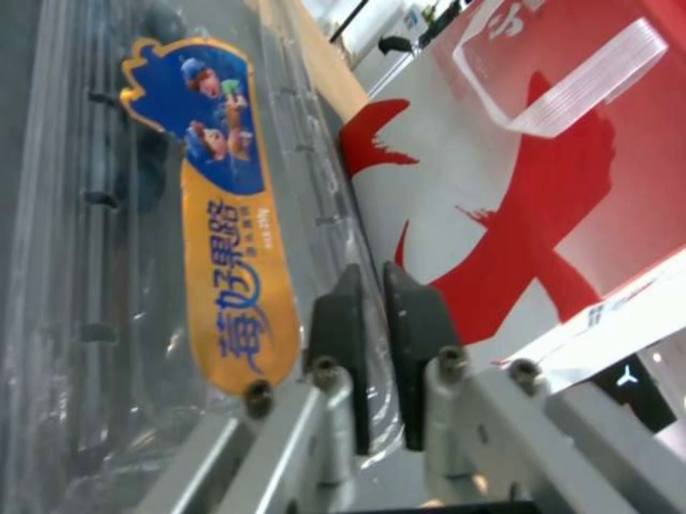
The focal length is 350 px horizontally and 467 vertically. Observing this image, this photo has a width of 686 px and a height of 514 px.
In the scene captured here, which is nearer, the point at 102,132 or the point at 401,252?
the point at 102,132

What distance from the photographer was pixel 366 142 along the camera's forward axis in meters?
0.418

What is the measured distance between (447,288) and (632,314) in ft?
0.563

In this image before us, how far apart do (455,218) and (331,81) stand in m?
0.348

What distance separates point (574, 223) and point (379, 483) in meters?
0.204

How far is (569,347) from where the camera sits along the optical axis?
0.330 meters

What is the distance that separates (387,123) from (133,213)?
30.2 centimetres

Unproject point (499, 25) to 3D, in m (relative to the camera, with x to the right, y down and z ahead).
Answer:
(0.147, -0.164, 0.322)

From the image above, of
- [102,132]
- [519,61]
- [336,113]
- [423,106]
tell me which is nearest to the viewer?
[102,132]

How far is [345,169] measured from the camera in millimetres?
432

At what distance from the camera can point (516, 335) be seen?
10.64 inches

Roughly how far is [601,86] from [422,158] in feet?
0.504

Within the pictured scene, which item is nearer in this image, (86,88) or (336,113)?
(86,88)

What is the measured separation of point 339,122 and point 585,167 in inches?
12.58

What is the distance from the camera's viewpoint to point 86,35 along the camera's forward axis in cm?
17.6

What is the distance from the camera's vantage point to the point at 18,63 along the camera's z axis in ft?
0.467

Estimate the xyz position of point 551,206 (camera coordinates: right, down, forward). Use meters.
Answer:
(0.165, -0.031, 0.272)

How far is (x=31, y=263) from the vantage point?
11.9 centimetres

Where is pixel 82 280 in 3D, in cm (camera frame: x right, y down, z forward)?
(-10.0, 0.6, 13.2)

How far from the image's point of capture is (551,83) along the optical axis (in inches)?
10.84

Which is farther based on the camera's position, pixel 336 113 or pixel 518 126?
pixel 336 113

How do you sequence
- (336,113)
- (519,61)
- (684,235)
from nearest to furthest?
(684,235) → (519,61) → (336,113)

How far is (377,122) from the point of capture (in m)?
0.413
